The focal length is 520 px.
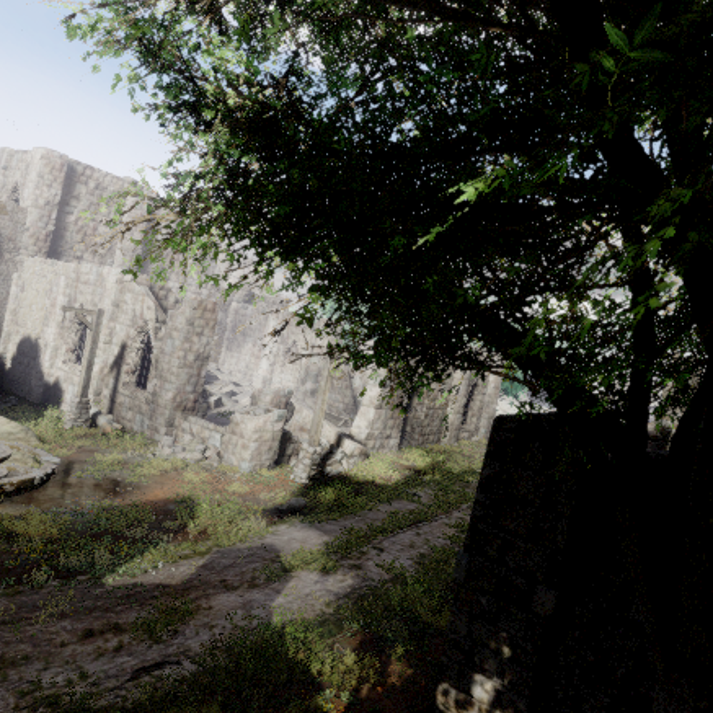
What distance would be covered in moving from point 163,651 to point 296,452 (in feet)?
39.0

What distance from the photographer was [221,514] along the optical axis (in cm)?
1307

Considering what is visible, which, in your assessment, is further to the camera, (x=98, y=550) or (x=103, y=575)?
(x=98, y=550)

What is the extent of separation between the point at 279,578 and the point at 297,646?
277 centimetres

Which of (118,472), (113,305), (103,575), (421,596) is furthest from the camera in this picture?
(113,305)

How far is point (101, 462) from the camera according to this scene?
16.8 m

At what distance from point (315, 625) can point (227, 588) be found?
1.97 meters

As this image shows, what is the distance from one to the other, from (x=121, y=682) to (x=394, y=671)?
4.07 m

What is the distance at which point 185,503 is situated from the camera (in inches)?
573

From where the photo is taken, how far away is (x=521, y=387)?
36.8m

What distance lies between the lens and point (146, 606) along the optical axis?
31.1 feet

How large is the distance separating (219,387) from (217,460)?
42.2 feet

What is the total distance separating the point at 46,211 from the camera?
30.3 m

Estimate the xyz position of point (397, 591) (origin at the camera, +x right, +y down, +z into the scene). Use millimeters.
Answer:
(892, 4982, 11113)

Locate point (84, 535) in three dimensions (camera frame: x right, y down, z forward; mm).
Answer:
(-5658, 3761, 11574)

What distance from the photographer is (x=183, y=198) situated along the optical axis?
6.67 m

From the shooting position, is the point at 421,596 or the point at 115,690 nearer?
the point at 115,690

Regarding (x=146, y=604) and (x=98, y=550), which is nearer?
(x=146, y=604)

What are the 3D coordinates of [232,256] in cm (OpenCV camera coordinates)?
(-65, -53, 283)

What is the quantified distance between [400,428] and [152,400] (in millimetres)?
11144

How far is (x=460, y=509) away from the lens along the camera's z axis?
17.7m

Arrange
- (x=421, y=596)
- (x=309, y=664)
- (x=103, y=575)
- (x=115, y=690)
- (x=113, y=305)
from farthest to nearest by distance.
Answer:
1. (x=113, y=305)
2. (x=421, y=596)
3. (x=103, y=575)
4. (x=309, y=664)
5. (x=115, y=690)

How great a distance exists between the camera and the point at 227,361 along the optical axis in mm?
41327
